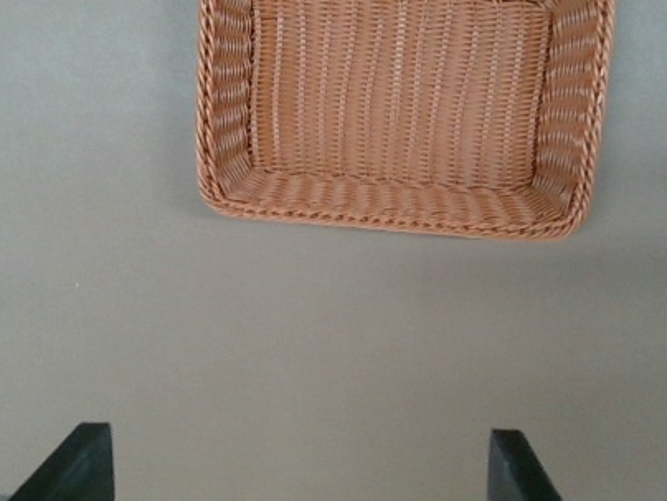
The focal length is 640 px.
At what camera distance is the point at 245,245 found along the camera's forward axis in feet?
2.071

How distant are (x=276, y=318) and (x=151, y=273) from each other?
5.21 inches

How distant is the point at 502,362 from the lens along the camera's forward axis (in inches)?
25.62

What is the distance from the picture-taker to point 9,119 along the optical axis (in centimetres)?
60.9

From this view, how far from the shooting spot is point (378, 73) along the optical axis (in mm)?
589

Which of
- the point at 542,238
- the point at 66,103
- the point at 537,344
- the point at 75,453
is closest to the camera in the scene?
the point at 75,453

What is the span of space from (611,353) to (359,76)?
37.3cm

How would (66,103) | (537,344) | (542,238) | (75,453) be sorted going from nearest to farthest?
(75,453) < (542,238) < (66,103) < (537,344)

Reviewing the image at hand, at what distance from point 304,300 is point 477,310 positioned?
17.3 cm

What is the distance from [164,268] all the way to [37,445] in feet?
0.792

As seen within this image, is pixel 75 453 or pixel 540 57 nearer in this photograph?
pixel 75 453

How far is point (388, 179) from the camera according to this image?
61.2cm

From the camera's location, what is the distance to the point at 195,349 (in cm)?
65.6

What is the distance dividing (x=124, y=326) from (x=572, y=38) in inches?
19.92

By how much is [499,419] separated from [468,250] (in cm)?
18.2

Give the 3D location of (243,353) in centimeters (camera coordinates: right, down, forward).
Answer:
(-9.1, 10.3, 65.6)

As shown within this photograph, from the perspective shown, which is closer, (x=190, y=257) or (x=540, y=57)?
(x=540, y=57)

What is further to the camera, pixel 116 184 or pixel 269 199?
pixel 116 184

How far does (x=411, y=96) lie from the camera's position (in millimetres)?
592

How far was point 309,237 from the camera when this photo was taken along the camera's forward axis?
2.059ft

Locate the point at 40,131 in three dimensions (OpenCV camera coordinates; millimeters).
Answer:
(-281, -114, 611)

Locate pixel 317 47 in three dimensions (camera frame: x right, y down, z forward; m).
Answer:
(-0.014, -0.188, 0.585)

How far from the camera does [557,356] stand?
64.7 cm
